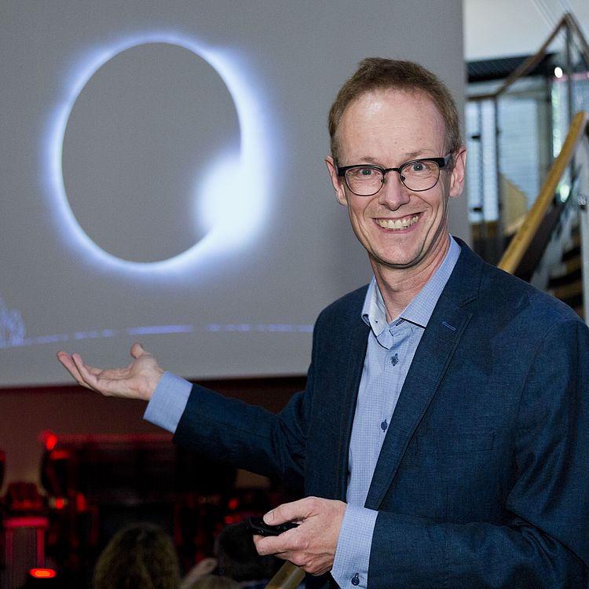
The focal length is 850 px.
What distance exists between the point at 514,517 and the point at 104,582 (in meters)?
1.76

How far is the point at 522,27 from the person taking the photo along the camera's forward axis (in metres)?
8.37

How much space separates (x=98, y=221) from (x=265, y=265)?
0.87m

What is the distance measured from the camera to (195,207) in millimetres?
4074

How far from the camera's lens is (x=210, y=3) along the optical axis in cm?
416

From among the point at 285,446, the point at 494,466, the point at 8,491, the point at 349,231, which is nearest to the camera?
the point at 494,466

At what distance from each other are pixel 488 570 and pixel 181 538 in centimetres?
579

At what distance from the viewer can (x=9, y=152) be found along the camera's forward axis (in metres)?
4.28

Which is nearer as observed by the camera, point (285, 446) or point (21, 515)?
point (285, 446)

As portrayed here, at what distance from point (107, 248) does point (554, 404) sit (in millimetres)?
3236

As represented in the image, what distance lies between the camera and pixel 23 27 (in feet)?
14.2

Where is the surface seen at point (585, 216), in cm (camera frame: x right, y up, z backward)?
(142, 38, -412)

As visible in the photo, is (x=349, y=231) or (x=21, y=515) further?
(x=21, y=515)

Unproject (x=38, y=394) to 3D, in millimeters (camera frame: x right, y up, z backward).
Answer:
(-1940, -758, -6410)

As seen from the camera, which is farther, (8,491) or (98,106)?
(8,491)

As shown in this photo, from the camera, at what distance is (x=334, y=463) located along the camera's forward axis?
1502 millimetres

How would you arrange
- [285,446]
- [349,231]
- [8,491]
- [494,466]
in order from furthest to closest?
1. [8,491]
2. [349,231]
3. [285,446]
4. [494,466]

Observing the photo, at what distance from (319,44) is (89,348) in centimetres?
181

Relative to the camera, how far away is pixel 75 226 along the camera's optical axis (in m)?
4.21

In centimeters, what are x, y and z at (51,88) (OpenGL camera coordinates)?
(-123, 104, -427)

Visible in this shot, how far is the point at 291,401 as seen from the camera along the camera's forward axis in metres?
1.78

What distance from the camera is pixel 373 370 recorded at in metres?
1.52

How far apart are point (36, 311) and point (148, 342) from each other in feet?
2.01
